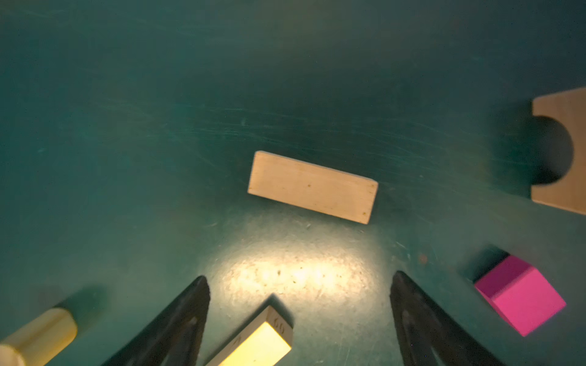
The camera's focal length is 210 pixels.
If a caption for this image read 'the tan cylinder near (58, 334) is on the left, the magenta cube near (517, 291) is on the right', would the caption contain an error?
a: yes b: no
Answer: b
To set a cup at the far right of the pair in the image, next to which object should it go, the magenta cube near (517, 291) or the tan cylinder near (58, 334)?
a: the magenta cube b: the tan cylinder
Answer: a
